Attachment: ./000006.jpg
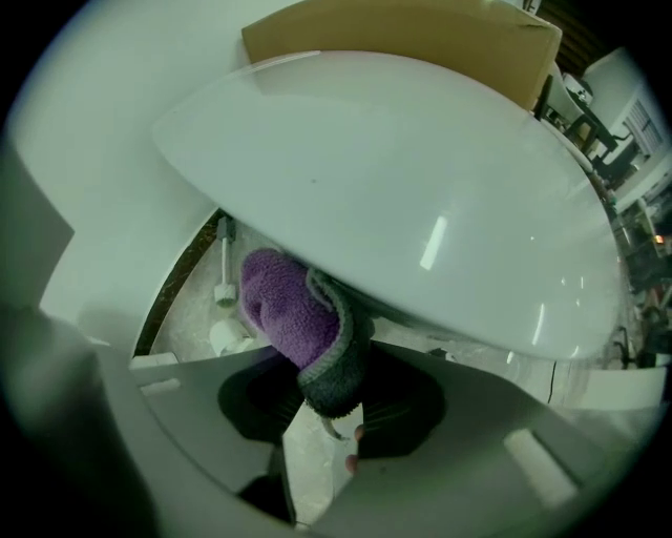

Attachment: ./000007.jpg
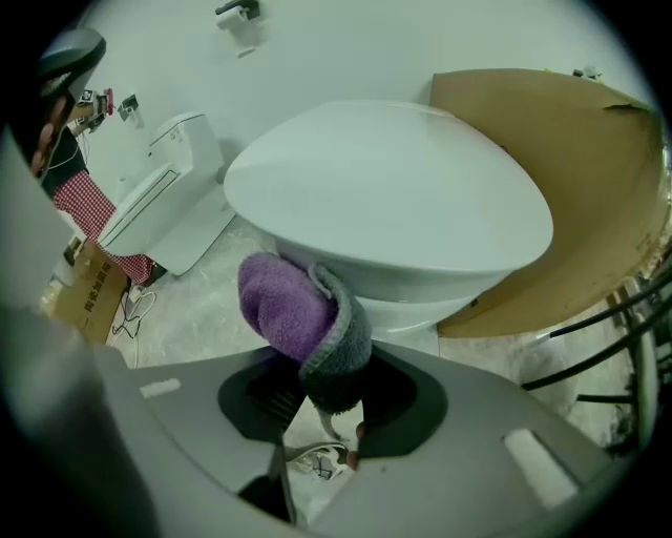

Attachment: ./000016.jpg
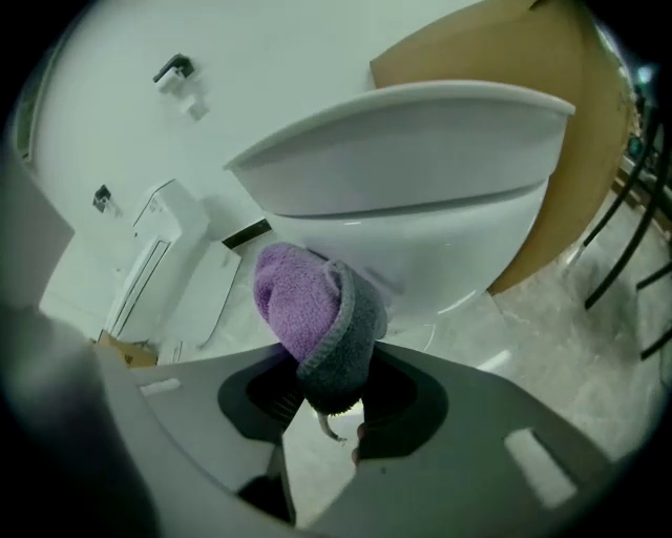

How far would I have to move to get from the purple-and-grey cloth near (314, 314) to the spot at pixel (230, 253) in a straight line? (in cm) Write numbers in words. One hundred six centimetres.
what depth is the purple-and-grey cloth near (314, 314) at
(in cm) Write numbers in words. Seven centimetres.
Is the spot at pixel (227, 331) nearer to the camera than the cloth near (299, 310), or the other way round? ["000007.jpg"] The cloth near (299, 310).
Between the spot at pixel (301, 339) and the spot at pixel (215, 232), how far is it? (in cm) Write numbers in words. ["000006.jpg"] Eighty-one centimetres.
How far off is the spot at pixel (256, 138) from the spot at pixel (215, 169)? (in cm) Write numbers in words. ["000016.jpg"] Thirty centimetres.
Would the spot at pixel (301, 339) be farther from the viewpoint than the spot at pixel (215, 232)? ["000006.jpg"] No.
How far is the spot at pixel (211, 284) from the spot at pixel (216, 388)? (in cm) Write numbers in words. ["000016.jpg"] Ninety-two centimetres.
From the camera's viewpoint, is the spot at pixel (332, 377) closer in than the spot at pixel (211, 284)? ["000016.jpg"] Yes.
